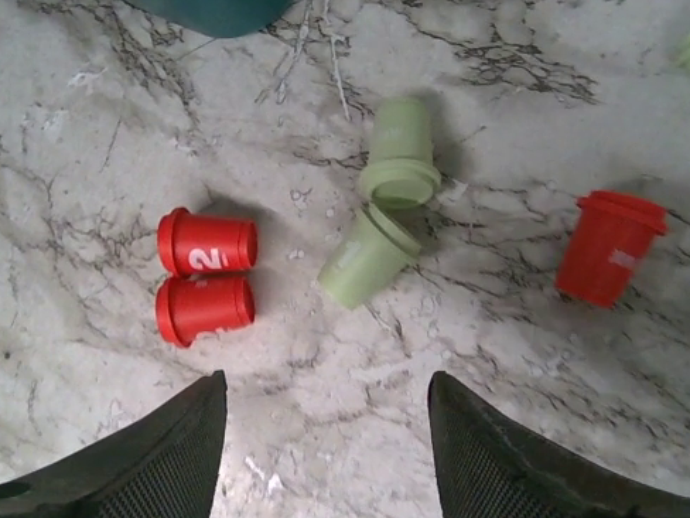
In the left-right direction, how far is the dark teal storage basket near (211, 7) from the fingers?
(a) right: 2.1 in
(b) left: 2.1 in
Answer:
b
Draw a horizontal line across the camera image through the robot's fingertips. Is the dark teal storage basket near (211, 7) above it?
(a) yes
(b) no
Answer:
a
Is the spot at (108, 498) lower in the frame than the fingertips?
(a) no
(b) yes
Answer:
b
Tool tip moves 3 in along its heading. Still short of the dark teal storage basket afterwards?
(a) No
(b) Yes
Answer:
b
